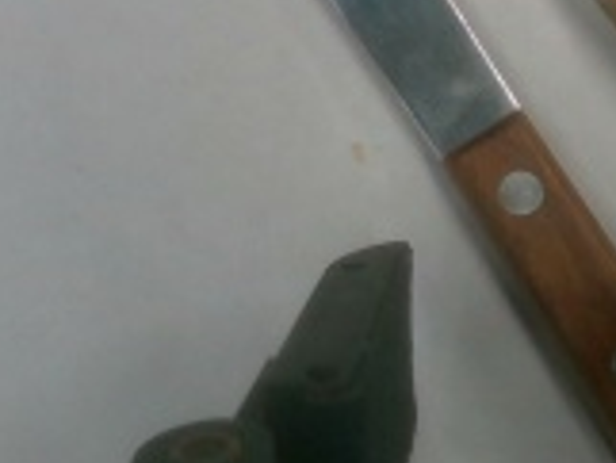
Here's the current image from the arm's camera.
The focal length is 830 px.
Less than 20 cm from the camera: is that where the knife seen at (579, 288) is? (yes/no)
yes
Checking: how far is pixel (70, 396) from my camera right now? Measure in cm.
13.1 cm
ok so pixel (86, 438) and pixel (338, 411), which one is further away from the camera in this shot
pixel (86, 438)
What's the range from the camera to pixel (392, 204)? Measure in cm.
12.2 cm
